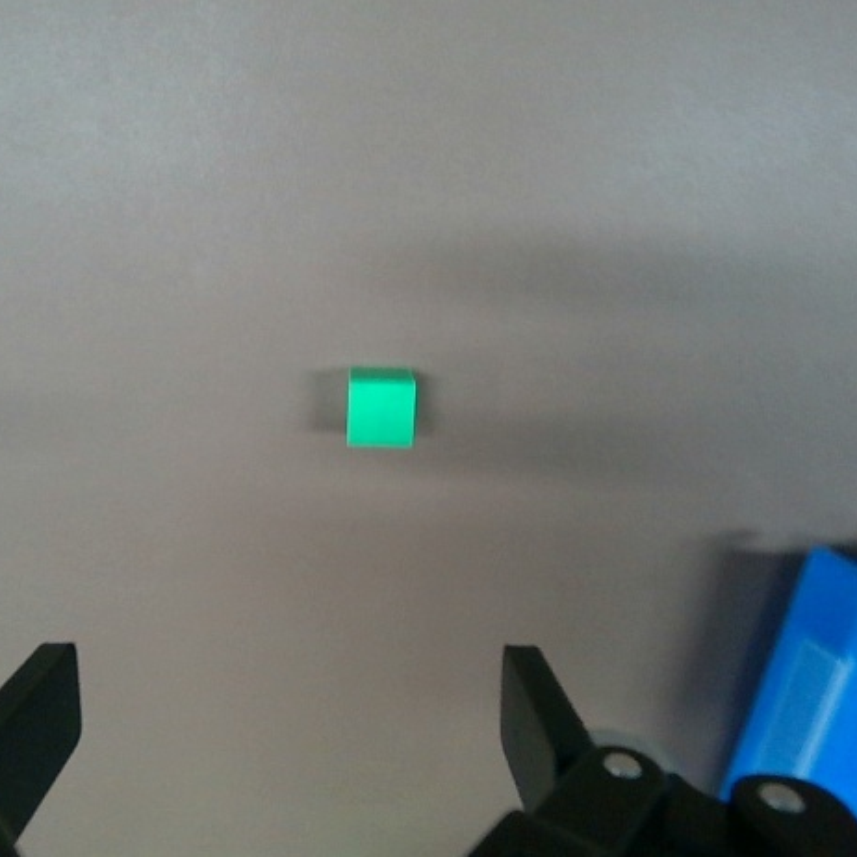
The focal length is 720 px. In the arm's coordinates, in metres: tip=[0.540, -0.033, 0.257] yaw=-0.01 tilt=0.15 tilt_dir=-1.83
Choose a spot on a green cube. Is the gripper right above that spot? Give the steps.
Green cube: at (381, 394)
Spot straight below the gripper: (333, 429)
Offset right in the picture ≈ 0.026 m
Offset up in the picture ≈ 0.025 m
Picture right, in the arm's axes = (cos(yaw), sin(yaw)) = (cos(-0.01), sin(-0.01)) = (1.000, -0.010)
Picture up, in the arm's axes = (-sin(yaw), cos(yaw)) = (0.010, 1.000)
Move = offset right × picture right + offset up × picture up = 0.026 × (1.000, -0.010) + 0.025 × (0.010, 1.000) = (0.026, 0.025) m
Goal = tip + move = (0.540, -0.033) + (0.026, 0.025) = (0.566, -0.008) m
Distance to move = √(0.026² + 0.025²) = 0.036 m
Lined up (within 0.02 m)? 0.036 ≥ 0.02, so no
